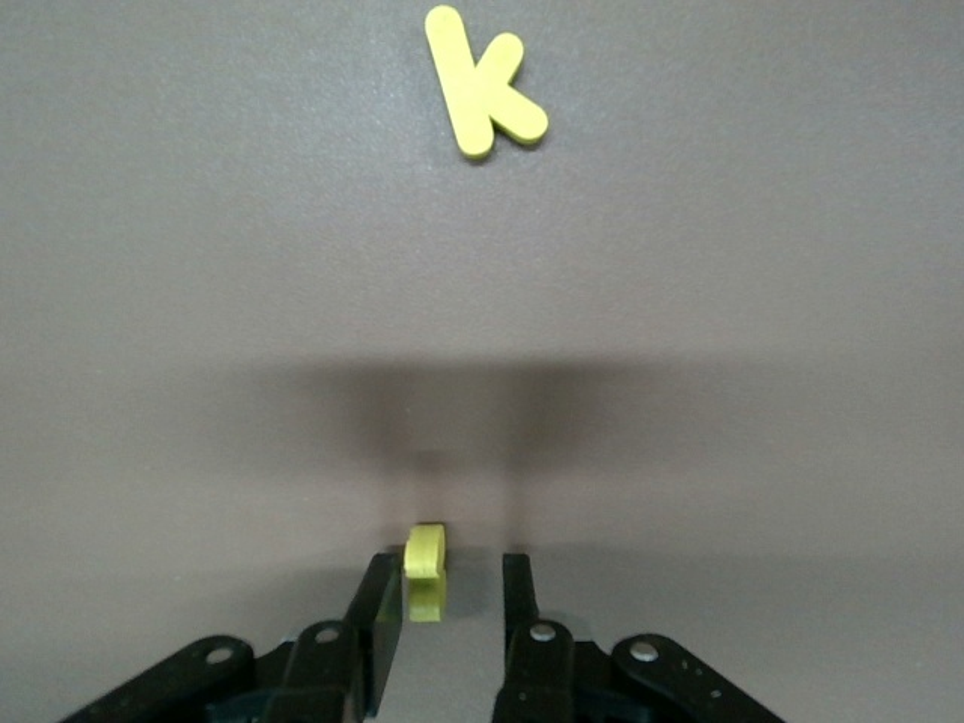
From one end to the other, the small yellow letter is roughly 0.025m.
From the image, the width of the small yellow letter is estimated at 0.011m.
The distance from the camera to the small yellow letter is 0.152m.
